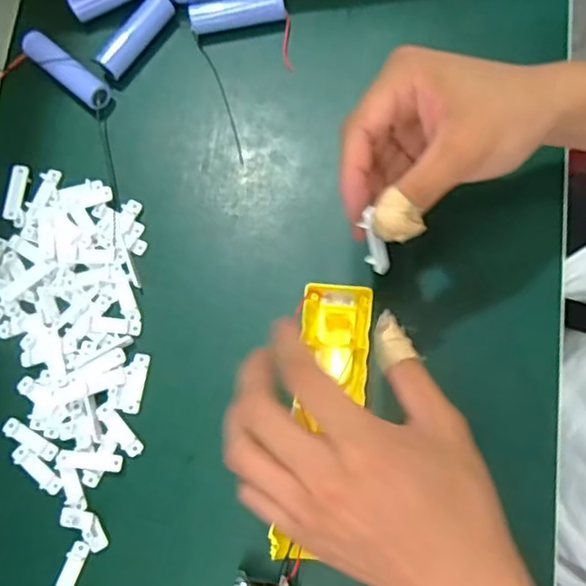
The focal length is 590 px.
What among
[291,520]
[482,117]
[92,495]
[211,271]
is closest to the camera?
[291,520]

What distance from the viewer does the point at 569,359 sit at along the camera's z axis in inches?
18.08

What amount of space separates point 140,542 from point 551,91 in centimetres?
34.6

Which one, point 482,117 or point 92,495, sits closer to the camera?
point 482,117

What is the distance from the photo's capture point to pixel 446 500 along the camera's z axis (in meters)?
0.234

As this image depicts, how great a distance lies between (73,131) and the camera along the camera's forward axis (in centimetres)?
43.0

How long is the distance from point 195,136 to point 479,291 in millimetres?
223

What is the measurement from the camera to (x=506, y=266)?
0.382 meters

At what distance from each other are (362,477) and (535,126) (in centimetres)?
19.7

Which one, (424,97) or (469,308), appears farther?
(469,308)

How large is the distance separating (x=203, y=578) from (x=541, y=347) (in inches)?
9.93

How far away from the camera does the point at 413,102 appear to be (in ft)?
0.977

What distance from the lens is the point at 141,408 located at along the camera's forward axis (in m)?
0.377

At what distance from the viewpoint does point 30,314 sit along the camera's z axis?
1.304 ft

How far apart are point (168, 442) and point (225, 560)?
7.9 cm

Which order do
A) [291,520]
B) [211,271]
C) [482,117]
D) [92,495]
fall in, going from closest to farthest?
1. [291,520]
2. [482,117]
3. [92,495]
4. [211,271]

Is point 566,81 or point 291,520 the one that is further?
point 566,81

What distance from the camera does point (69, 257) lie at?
0.398 m

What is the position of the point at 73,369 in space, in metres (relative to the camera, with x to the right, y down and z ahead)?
(-0.135, 0.048, 0.382)

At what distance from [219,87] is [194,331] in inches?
6.85

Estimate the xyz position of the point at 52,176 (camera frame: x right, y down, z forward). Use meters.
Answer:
(-0.159, -0.076, 0.421)

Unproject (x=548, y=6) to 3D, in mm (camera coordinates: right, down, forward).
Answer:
(184, -205, 418)

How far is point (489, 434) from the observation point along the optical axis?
332mm
